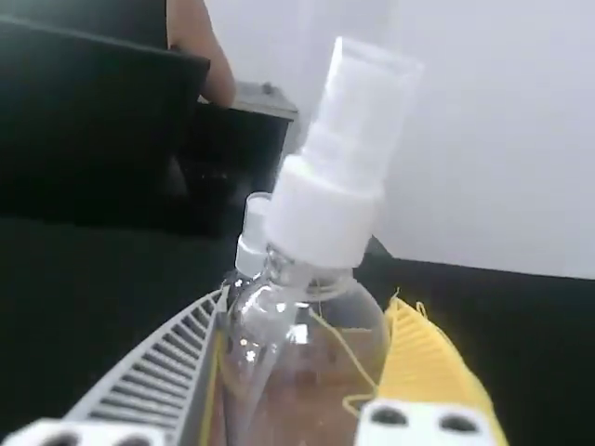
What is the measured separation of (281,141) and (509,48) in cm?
77.9

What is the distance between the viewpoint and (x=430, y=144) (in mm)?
1044

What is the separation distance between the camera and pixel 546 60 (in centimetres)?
78.0

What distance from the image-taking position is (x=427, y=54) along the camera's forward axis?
3.490 feet

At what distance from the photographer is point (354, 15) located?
4.306 feet

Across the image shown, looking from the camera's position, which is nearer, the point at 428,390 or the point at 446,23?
the point at 428,390

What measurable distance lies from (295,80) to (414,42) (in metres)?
0.50

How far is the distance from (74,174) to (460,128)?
792mm

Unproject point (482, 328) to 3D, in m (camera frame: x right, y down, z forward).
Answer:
(0.215, 0.122, 0.467)

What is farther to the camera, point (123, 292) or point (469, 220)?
point (469, 220)

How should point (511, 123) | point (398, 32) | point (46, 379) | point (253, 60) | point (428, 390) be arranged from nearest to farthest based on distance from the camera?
1. point (428, 390)
2. point (46, 379)
3. point (511, 123)
4. point (398, 32)
5. point (253, 60)

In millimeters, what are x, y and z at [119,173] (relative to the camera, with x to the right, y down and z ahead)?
(-251, -67, 636)

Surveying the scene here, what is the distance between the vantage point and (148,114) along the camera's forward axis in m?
0.60

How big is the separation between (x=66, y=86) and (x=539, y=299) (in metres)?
0.68

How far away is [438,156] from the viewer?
1019mm

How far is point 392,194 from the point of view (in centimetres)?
117.5

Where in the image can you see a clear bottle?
(297, 357)

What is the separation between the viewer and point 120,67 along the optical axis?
55.1 cm
